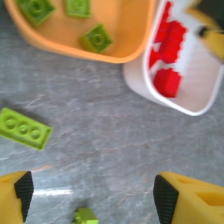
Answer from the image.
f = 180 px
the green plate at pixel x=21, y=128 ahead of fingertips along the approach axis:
0.120 m
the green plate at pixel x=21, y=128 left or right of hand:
Left
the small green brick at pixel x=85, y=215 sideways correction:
Left by 0.011 m
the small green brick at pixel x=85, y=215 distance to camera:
0.264 m
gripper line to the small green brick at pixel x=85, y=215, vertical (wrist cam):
Down by 0.178 m
